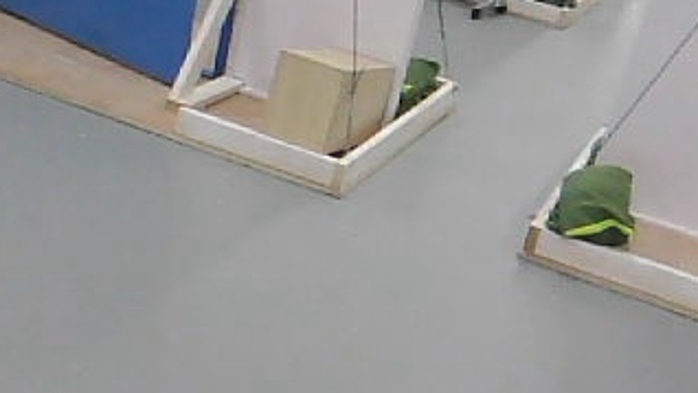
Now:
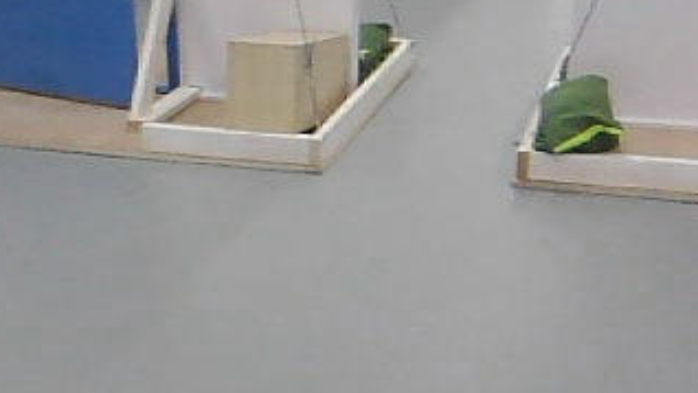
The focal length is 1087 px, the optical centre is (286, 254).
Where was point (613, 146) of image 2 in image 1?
[621, 242]
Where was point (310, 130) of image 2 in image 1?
[339, 154]
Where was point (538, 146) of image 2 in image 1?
[551, 224]
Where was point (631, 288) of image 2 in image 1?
[603, 384]
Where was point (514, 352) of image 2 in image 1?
out of view
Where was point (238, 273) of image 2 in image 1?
[237, 279]
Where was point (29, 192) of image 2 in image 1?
[58, 147]
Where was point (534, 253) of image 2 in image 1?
[521, 327]
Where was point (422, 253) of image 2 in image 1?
[416, 301]
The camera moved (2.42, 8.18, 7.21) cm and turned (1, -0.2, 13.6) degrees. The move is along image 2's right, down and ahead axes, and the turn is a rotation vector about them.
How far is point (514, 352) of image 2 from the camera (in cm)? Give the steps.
Match in image 1: out of view, so can't triangulate
Estimated depth ≈ 201.4 cm
